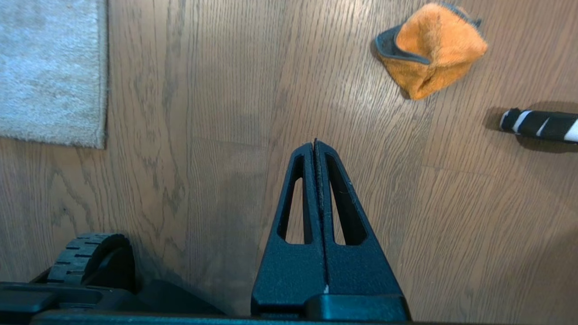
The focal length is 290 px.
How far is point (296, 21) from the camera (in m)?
0.433
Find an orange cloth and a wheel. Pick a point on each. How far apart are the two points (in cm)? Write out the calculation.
Orange cloth: at (430, 48), depth ≈ 38.9 cm
Wheel: at (83, 260), depth ≈ 42.0 cm
Offset in the image plane ≈ 57.5 cm
Depth offset = 42.0 - 38.9 = 3.1 cm
Total distance = √(offset in the image plane² + depth offset²) = √(57.5² + 3.1²) = 57.6 cm
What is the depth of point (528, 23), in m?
0.423
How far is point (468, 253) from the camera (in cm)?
51.0
